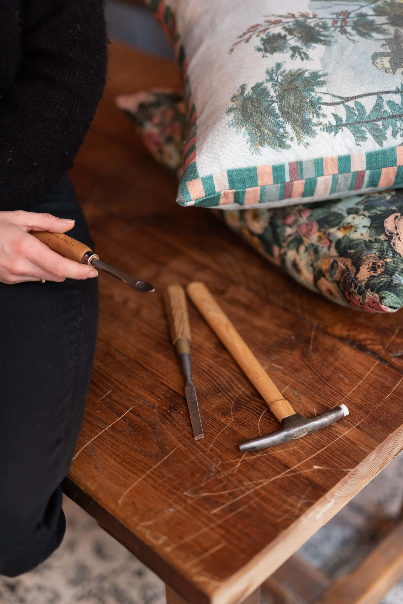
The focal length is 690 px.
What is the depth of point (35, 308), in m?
0.779
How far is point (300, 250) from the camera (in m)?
0.900
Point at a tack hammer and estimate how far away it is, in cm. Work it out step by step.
Location: (259, 378)
Edge pixels: (189, 284), (302, 436)
Apparent span = √((302 - 189)² + (436 - 284)²) = 189 px
Physical span ≈ 22.2 cm
Depth = focal length × physical span / apparent span = 690 × 22.2 / 189 = 81.0 cm
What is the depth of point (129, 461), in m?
0.751
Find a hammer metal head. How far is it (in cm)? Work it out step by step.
Location: (295, 429)
Edge pixels: (239, 449), (347, 409)
Apparent span = √((347 - 239)² + (449 - 409)²) = 115 px
Physical span ≈ 12.4 cm
Depth = focal length × physical span / apparent span = 690 × 12.4 / 115 = 74.4 cm
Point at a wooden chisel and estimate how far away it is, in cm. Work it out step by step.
Location: (183, 349)
Edge pixels: (172, 285), (198, 439)
Apparent span = √((198 - 172)² + (439 - 285)²) = 156 px
Physical span ≈ 20.0 cm
Depth = focal length × physical span / apparent span = 690 × 20.0 / 156 = 88.5 cm
